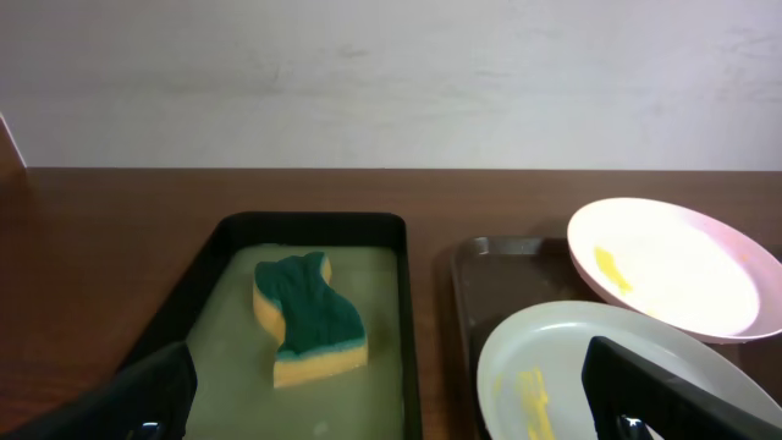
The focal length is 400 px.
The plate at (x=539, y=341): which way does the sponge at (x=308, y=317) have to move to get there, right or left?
right
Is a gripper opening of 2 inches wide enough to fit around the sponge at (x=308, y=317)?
no
